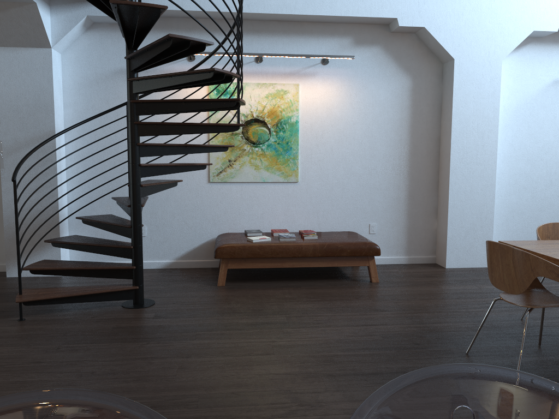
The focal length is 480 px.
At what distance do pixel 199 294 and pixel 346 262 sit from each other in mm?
1626

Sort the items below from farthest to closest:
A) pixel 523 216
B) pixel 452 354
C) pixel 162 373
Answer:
pixel 523 216 > pixel 452 354 > pixel 162 373

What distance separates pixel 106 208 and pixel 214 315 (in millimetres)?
2402

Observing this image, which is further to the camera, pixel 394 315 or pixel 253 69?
pixel 253 69

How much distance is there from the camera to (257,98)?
5862 mm

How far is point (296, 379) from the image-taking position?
2.98 m

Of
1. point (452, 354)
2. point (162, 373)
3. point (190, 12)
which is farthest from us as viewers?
point (190, 12)

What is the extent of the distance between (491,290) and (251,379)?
3.13 meters

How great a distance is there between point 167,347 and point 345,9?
4209 millimetres

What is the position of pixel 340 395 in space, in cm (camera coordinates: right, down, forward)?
(35, 107, 279)

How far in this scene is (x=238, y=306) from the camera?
4434 mm

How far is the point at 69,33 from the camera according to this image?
209 inches

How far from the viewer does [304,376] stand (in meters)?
3.03

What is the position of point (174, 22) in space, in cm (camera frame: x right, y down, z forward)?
(-123, -219, 568)

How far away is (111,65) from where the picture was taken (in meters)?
5.66

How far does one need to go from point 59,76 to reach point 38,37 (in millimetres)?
472

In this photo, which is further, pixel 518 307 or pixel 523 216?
pixel 523 216

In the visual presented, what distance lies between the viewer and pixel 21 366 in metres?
3.15

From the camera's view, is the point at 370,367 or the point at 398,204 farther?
the point at 398,204

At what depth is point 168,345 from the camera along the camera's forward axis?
3.51 meters

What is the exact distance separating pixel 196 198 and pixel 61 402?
17.3 ft

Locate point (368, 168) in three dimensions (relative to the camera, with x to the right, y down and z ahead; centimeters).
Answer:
(113, -52, 611)

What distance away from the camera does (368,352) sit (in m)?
3.41
